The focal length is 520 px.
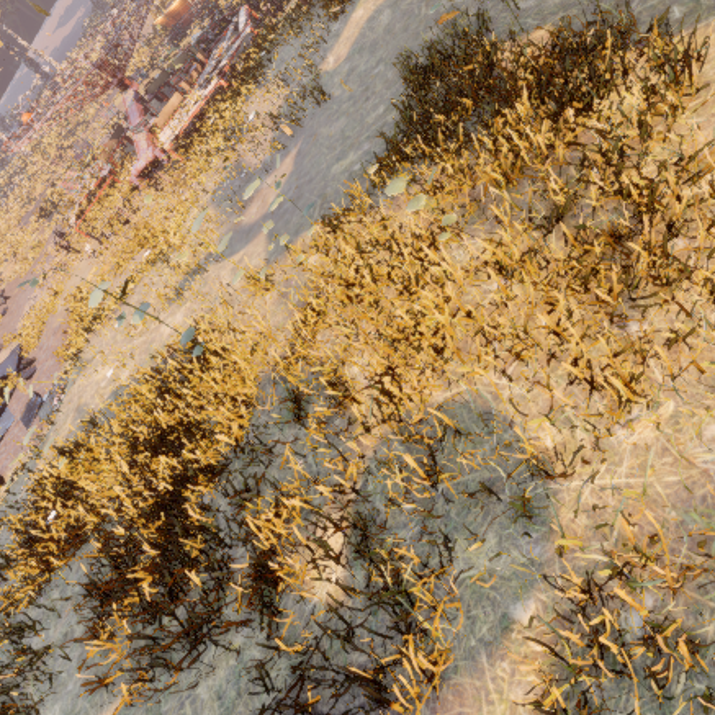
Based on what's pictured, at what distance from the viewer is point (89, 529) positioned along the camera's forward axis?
28.9 ft

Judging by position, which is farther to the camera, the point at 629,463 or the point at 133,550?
the point at 133,550

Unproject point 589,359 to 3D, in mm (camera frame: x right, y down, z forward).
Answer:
(1881, 2, 4099)

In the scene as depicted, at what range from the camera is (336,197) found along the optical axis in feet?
28.6

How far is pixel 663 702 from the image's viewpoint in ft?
10.8

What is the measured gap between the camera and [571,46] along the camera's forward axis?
18.9 feet

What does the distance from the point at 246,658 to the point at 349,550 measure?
1.53 meters

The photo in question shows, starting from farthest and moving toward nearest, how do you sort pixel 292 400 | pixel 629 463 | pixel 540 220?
pixel 292 400
pixel 540 220
pixel 629 463

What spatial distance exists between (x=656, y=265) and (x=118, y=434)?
8304 mm

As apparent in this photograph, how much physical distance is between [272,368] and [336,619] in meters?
3.13

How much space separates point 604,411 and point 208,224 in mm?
11394

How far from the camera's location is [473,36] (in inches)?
303

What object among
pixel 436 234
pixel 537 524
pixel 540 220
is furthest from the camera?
pixel 436 234

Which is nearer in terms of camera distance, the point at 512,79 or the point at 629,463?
the point at 629,463

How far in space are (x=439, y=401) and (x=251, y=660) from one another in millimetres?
2962

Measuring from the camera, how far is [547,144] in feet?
18.4

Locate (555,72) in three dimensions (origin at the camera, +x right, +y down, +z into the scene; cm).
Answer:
(240, -345, 586)

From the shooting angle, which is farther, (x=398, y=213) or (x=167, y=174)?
(x=167, y=174)

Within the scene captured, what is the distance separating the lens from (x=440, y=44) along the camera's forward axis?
28.4ft

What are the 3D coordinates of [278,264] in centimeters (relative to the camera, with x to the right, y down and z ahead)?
(-131, -163, 898)

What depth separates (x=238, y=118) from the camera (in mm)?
15139

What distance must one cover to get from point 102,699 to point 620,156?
835cm

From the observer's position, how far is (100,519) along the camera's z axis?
8516 millimetres
